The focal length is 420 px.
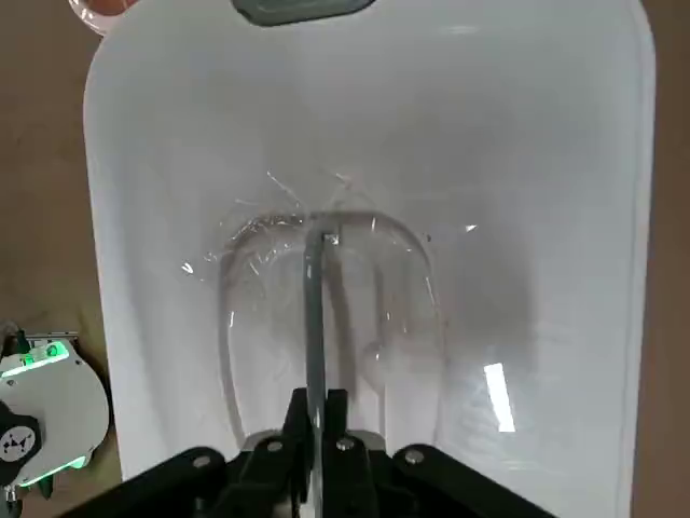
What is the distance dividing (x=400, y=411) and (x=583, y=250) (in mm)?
99

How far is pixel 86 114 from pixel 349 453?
0.595ft

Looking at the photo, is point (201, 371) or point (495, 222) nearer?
point (495, 222)

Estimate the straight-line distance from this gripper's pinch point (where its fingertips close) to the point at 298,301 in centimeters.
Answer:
4.6

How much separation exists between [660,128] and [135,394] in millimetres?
261

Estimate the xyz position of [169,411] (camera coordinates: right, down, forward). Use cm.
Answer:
(-8.3, 7.1, 19.6)

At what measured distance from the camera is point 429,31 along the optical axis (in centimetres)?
15.7

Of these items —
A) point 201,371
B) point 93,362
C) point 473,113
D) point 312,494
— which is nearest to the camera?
point 312,494

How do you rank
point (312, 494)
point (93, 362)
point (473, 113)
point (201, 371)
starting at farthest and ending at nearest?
point (93, 362) > point (201, 371) > point (473, 113) > point (312, 494)

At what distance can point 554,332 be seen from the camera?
0.545 feet

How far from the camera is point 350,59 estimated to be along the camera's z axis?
0.165 metres

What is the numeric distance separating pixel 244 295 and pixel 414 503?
118 millimetres

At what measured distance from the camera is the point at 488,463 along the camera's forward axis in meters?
0.175

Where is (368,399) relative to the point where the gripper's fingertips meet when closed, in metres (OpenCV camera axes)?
(0.018, 0.006, 0.025)

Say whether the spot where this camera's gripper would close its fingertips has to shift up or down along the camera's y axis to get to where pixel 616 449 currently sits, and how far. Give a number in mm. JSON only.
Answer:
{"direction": "down", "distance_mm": 21}

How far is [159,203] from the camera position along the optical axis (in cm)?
19.1

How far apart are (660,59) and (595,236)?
0.083 m

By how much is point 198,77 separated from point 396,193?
99 mm

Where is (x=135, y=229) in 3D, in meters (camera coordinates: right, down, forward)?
(-0.097, -0.015, 0.192)

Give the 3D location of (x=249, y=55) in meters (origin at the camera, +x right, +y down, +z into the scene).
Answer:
(-0.040, -0.085, 0.172)

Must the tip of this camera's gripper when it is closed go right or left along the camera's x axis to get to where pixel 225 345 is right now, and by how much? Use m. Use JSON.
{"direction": "left", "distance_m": 0.047}

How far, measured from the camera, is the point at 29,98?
0.535 m

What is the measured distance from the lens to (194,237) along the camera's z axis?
0.191 meters

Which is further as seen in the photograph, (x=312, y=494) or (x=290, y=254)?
(x=290, y=254)

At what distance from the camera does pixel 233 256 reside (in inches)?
7.39

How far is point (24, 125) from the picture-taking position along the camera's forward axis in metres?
0.546

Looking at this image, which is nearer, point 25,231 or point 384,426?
point 384,426
